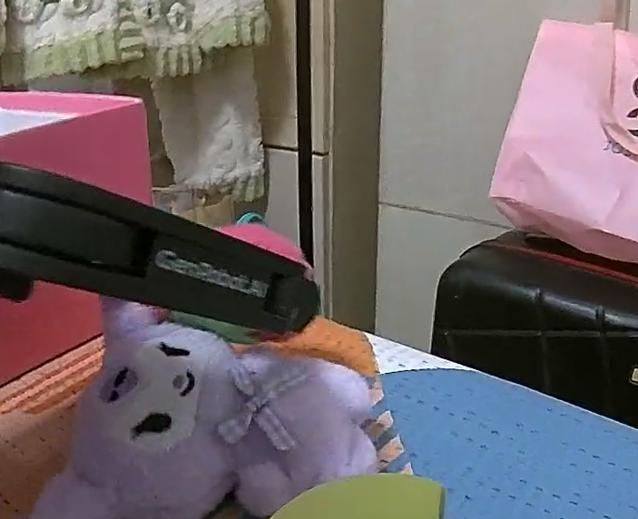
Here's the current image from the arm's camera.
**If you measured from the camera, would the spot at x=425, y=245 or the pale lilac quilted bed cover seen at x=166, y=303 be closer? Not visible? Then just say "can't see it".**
can't see it

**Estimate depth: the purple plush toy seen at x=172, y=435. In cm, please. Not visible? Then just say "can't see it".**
The depth of the purple plush toy seen at x=172, y=435 is 19.5 cm.

